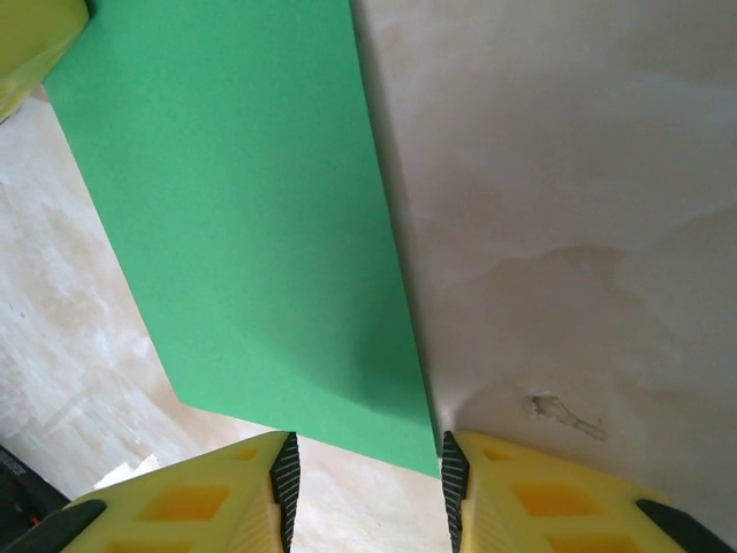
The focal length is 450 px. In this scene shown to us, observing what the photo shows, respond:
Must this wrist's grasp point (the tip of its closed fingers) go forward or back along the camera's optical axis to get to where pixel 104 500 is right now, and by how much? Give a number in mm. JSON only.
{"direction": "back", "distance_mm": 28}

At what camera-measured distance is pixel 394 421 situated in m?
0.100

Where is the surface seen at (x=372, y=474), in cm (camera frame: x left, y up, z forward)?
(-0.1, -4.9, 11.4)

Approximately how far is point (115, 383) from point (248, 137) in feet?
0.460

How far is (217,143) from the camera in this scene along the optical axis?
93 mm

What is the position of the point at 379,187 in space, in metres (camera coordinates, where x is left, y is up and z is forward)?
(-0.002, 0.016, 0.077)

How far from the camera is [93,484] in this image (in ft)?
0.897

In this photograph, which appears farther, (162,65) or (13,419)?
(13,419)

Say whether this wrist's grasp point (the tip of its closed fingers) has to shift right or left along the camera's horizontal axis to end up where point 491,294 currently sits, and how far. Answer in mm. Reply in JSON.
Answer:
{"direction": "right", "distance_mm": 20}

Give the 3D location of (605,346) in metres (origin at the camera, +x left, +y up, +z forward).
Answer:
(-0.036, -0.010, 0.068)

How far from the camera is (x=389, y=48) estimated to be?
0.219 ft

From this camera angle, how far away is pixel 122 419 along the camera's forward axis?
0.642 feet

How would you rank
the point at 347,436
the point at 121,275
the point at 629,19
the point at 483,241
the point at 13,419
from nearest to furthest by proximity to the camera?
the point at 629,19
the point at 483,241
the point at 347,436
the point at 121,275
the point at 13,419

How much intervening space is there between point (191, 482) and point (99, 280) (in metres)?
0.105

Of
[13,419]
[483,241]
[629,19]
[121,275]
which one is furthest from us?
[13,419]

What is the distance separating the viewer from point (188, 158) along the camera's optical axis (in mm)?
100

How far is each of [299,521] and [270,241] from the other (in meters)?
0.100

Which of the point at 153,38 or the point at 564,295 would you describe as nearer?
the point at 564,295

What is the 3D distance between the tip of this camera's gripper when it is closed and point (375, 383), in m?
0.014

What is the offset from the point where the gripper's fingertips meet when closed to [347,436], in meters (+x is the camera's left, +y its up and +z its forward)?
(0.006, -0.003, 0.019)

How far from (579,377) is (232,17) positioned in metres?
0.085

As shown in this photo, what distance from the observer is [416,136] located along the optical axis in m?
0.070

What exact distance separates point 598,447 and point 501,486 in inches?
0.82

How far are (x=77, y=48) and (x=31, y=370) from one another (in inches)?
8.04

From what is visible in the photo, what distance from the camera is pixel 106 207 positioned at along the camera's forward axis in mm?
123

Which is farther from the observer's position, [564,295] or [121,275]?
[121,275]

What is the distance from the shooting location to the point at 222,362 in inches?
4.83
